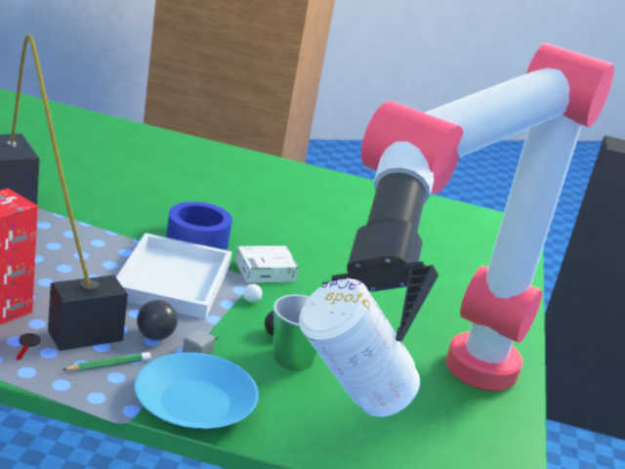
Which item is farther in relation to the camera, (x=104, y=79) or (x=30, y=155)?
(x=104, y=79)

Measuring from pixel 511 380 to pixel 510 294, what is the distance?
0.137 m

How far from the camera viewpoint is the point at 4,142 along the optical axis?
1.561 meters

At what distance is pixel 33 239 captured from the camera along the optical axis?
1290 millimetres

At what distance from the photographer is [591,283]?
2.682 meters

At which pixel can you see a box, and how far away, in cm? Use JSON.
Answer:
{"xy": [267, 264], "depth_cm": 152.8}

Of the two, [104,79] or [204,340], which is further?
[104,79]

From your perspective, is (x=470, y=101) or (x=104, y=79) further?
(x=104, y=79)

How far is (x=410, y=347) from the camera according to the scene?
1.438m

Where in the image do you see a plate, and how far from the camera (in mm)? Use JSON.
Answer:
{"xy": [196, 390], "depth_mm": 1247}

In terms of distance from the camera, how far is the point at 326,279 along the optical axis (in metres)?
1.577

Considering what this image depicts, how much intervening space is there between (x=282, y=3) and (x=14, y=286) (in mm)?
1608

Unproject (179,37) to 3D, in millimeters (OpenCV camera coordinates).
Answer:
(-389, -575, 2803)

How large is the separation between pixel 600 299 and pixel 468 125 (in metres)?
1.743

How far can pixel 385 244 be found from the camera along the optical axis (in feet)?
3.152

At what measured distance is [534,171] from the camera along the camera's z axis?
1.241 meters

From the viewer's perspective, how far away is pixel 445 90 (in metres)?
4.809

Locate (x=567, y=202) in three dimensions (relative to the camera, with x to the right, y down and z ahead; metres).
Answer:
(1.193, -0.148, 4.482)

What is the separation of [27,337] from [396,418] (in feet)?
1.658
